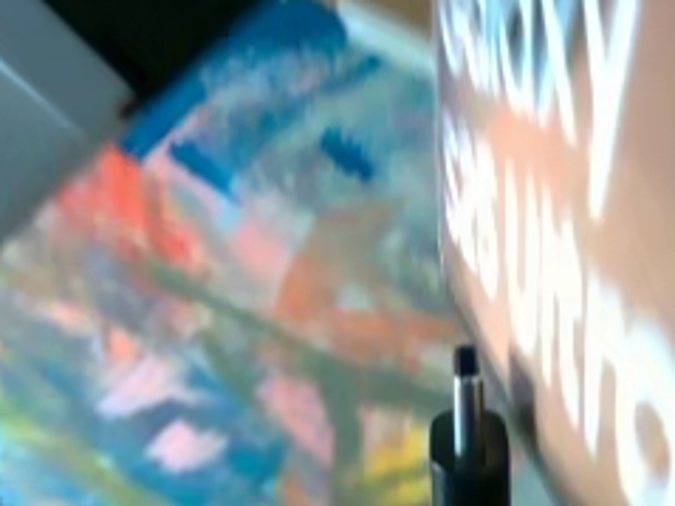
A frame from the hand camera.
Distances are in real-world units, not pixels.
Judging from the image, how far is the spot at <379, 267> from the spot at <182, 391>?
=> They're about 408 millimetres apart.
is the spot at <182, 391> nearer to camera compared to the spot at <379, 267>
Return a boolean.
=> false
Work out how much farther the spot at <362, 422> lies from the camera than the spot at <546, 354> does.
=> It's 1145 millimetres farther away.
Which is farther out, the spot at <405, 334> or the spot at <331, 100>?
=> The spot at <405, 334> is deeper.
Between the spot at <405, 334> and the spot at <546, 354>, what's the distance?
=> That's roughly 1003 millimetres.
